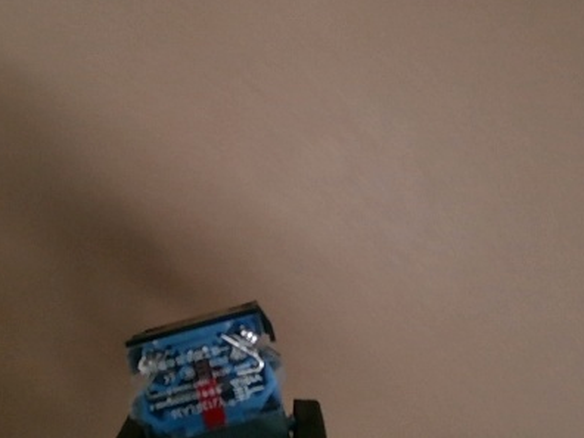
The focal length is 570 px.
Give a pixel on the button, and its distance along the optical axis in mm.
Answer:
(204, 397), 135 mm

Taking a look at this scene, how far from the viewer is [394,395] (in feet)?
1.106

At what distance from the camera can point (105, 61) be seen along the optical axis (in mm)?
315

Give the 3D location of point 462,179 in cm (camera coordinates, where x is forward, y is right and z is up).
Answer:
(33.1, 9.7, 2.3)

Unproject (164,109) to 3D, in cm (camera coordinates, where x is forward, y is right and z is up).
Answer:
(31.8, -7.2, 6.1)

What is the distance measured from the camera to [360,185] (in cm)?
32.8

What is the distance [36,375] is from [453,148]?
27.4 centimetres

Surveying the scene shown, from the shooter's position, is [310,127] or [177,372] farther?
[310,127]

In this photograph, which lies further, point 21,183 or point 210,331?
point 21,183

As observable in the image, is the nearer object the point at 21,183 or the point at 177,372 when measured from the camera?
the point at 177,372

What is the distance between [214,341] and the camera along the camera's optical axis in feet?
0.467

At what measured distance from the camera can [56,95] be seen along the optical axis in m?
0.314

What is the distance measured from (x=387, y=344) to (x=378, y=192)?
0.291 ft

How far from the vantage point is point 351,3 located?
12.66 inches

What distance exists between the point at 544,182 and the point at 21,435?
0.338 m

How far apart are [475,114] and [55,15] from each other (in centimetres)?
24.2

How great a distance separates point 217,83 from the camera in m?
0.320

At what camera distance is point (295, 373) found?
332mm
